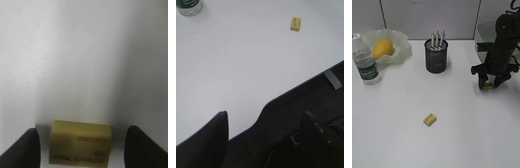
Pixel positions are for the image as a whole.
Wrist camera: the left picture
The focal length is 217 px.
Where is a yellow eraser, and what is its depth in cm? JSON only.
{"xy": [80, 144], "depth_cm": 10.9}
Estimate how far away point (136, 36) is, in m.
0.099
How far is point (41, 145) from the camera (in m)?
0.122
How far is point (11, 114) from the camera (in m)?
0.114
